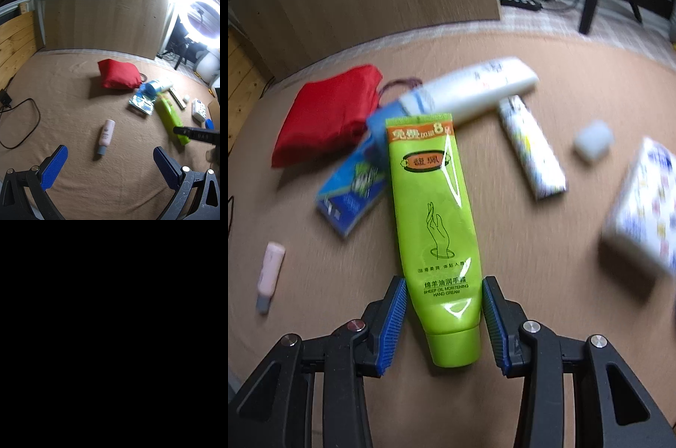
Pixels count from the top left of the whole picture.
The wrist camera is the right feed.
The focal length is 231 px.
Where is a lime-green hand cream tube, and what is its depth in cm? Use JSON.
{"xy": [438, 225], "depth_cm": 12.2}
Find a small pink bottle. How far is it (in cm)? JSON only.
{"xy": [271, 263], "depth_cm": 17.4}
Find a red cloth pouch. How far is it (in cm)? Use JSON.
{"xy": [327, 113], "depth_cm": 17.7}
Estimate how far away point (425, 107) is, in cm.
14.7
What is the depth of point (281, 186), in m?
0.226
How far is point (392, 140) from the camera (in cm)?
13.0
